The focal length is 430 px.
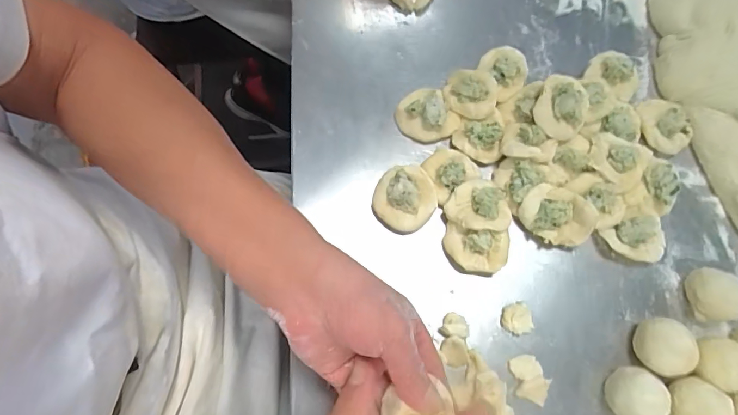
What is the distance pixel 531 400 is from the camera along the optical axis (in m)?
0.364

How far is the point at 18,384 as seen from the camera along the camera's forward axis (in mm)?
204

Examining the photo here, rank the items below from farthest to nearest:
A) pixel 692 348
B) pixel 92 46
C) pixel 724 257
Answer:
pixel 724 257 > pixel 692 348 > pixel 92 46

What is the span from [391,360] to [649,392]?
21.7cm

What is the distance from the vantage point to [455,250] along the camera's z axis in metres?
0.396

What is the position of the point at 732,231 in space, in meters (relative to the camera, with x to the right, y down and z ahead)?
(0.342, 0.022, 0.408)

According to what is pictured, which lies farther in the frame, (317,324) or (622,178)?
(622,178)

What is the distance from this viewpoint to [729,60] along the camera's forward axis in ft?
1.361

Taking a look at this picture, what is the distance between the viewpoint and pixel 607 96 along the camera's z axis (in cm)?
42.2

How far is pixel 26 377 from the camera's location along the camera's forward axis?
20.6cm

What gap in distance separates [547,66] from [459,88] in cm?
11.3

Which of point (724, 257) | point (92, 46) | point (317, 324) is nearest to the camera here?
point (317, 324)

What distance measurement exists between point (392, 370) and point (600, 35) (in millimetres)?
424

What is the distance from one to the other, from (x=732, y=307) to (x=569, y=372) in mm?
140

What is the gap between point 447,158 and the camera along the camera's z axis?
1.358ft

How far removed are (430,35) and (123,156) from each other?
354mm

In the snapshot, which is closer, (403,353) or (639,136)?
(403,353)

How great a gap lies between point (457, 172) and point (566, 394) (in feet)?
0.695

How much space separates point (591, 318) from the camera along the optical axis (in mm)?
388

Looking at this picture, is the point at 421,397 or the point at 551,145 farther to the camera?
the point at 551,145

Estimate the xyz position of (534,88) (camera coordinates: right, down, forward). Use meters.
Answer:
(0.163, -0.117, 0.426)

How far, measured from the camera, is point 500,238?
0.388m

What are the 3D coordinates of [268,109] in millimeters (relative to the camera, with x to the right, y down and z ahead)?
(-250, -244, 1079)
